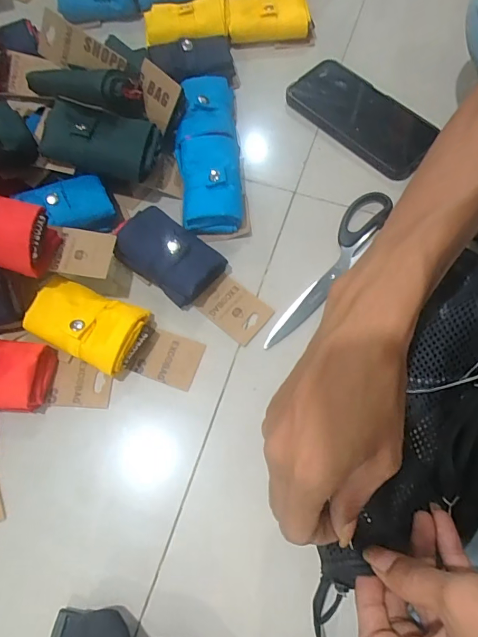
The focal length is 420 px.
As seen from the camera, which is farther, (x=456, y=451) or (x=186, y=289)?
(x=186, y=289)

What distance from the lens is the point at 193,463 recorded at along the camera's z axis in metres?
0.34

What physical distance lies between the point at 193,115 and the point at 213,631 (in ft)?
1.51

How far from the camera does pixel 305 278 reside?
0.40m

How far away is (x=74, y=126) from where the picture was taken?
1.289 ft

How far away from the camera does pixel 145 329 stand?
1.200ft

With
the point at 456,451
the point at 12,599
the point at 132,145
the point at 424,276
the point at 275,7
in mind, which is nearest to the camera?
the point at 424,276

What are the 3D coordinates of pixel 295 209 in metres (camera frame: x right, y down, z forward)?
(0.058, -0.113, 0.428)

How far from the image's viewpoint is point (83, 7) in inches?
21.33

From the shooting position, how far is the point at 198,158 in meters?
0.41

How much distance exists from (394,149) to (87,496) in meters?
0.51

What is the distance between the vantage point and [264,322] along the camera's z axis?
1.241ft

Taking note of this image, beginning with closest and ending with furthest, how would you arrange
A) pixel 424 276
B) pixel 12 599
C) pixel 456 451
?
pixel 424 276 < pixel 456 451 < pixel 12 599

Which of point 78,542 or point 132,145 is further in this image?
point 132,145

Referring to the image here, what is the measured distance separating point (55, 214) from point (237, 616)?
36.5 cm

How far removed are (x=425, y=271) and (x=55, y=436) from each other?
1.019 ft

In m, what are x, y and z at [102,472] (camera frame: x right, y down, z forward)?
(-0.111, 0.126, 0.339)

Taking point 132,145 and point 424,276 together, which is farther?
point 132,145

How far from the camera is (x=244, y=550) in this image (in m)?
0.30

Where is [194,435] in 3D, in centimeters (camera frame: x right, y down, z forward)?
(-3.7, 9.7, 34.5)

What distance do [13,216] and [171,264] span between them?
5.25 inches

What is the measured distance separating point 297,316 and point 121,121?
251mm

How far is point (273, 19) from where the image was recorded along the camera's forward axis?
499 mm
